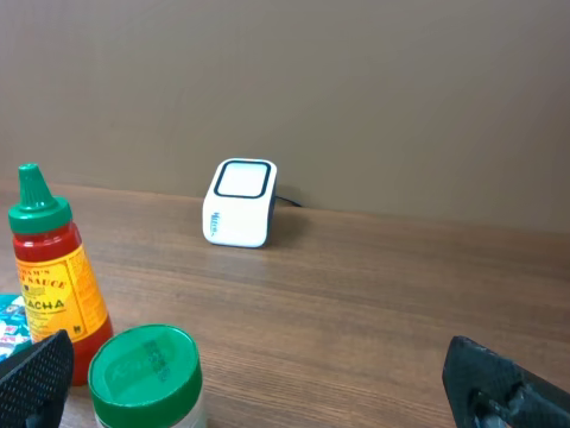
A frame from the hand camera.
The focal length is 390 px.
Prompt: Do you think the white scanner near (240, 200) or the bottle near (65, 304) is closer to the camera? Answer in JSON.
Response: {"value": "bottle"}

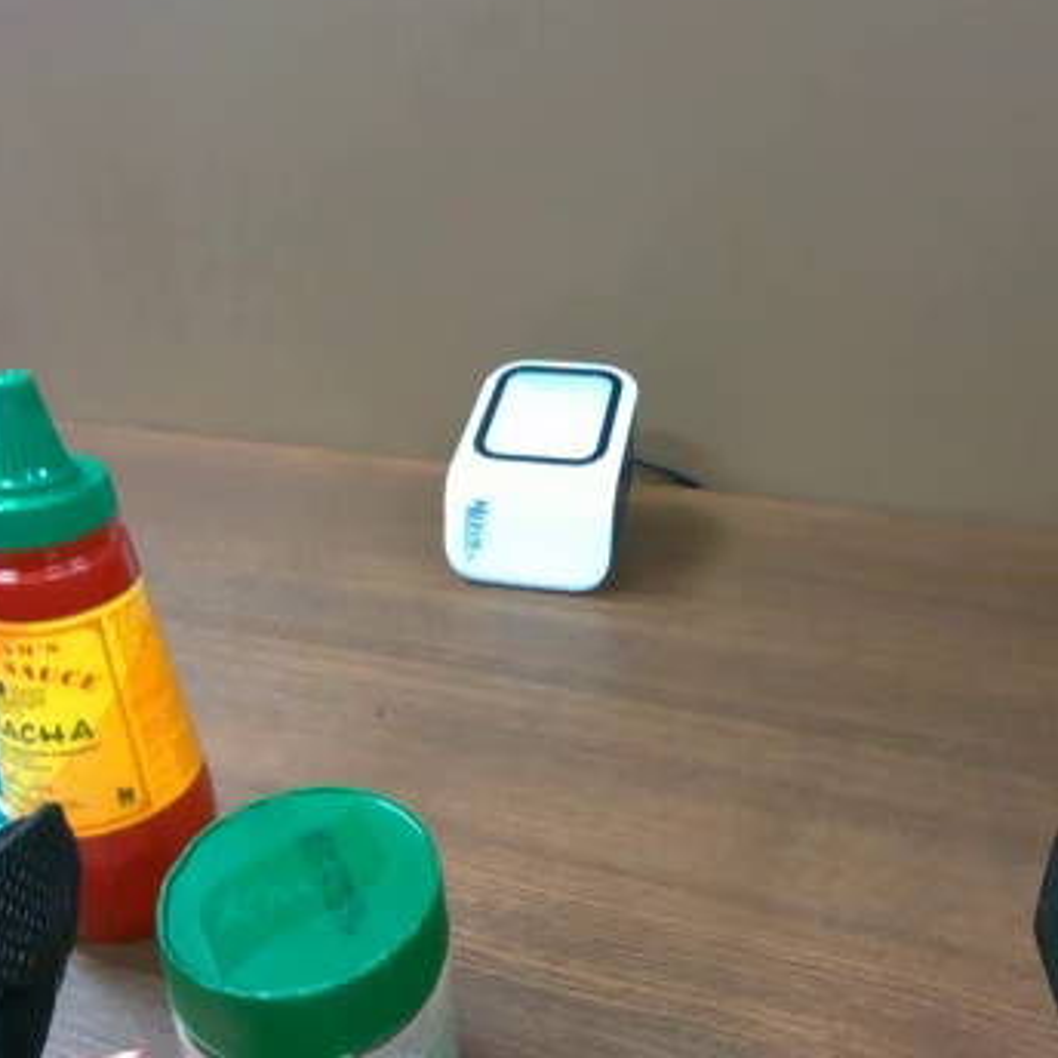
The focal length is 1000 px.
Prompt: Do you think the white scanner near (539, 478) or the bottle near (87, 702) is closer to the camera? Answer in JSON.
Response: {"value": "bottle"}

